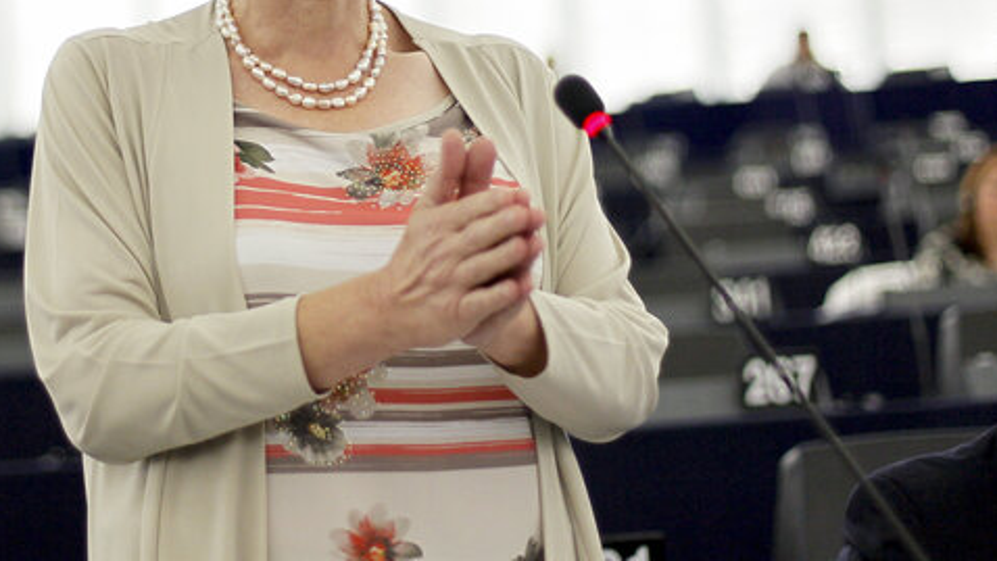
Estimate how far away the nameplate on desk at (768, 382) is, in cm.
447.3
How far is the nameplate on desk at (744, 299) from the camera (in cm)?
639.1
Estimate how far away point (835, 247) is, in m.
8.430
